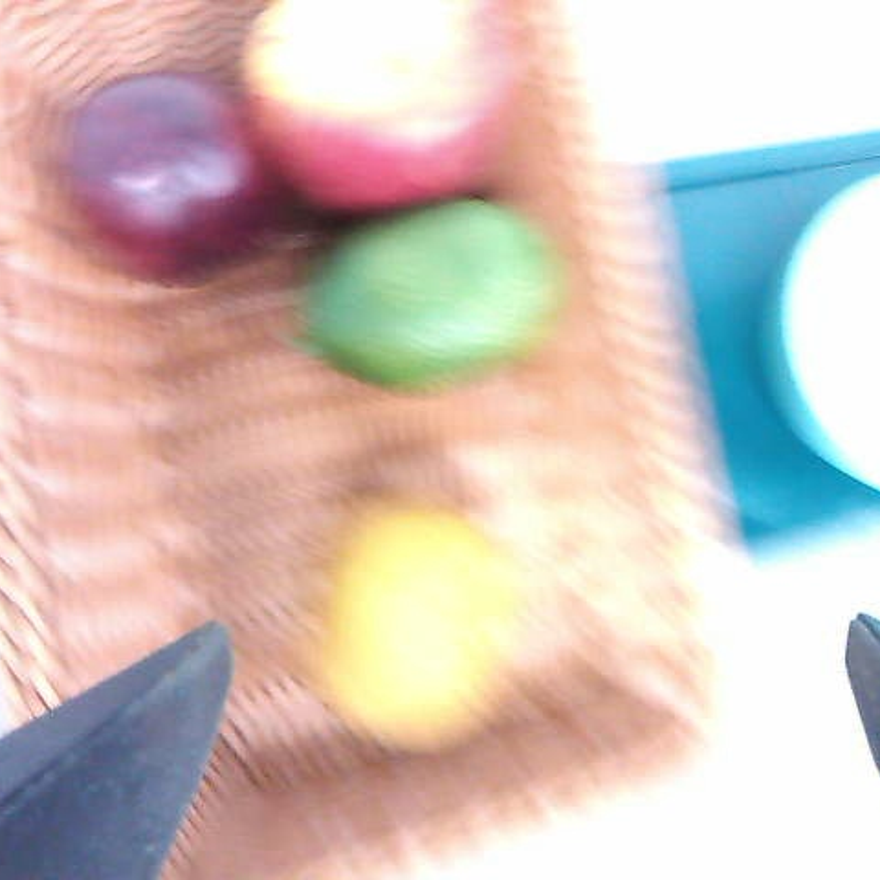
Prompt: If a robot that mixes up left and right were told to grab the one on the right in this view, which of the red fruit at (378, 96) or the dark purple fruit at (171, 182) would it grab?
Response: The dark purple fruit.

Prompt: Put a dot at the midpoint of the dark purple fruit at (171, 182) and the green fruit at (440, 294): is the green fruit at (440, 294) to the dot's right or left?
Response: Right.

Prompt: Scanning the photo bottom row first and moving up, which gets encountered earlier, the red fruit at (378, 96) or the green fruit at (440, 294)?
Response: The green fruit.

